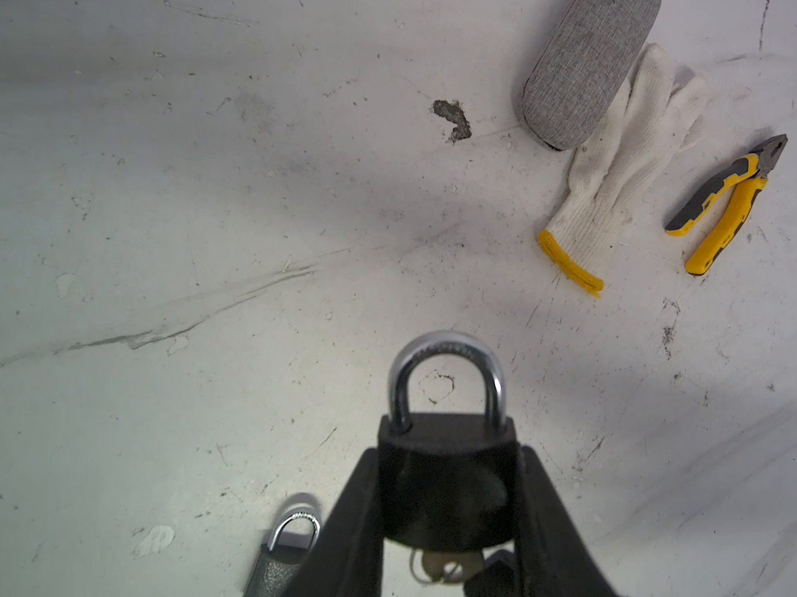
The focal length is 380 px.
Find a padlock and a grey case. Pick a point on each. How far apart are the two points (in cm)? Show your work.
Padlock: pixel (446, 456), depth ≈ 8.4 cm
Grey case: pixel (576, 78), depth ≈ 25.1 cm
Offset across the image ≈ 17.5 cm
Depth offset = 25.1 − 8.4 = 16.7 cm
Straight-line distance = √(offset across the image² + depth offset²) = √(17.5² + 16.7²) = 24.2 cm
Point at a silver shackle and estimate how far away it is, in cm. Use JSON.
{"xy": [431, 348], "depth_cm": 9.3}
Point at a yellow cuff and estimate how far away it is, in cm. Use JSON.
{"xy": [587, 280], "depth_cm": 28.6}
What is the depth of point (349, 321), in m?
0.230
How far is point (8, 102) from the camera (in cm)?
17.5
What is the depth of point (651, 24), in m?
0.280
